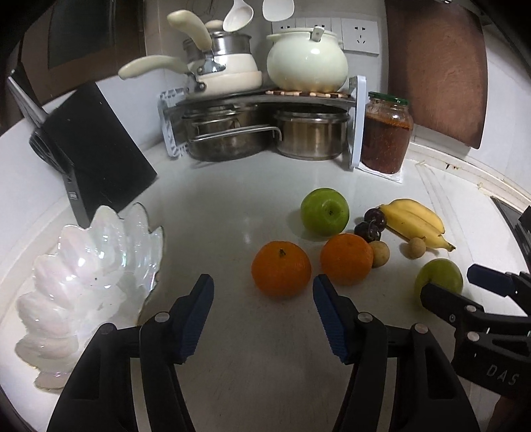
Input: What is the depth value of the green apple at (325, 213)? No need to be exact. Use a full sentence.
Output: From the lens, the green apple at (325, 213) is about 18 centimeters away.
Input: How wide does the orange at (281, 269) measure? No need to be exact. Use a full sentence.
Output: To fit around the orange at (281, 269), the fingers should spread 5 centimeters.
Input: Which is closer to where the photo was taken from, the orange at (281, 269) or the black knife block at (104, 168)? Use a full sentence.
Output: From the camera's viewpoint, the closer of the orange at (281, 269) and the black knife block at (104, 168) is the orange.
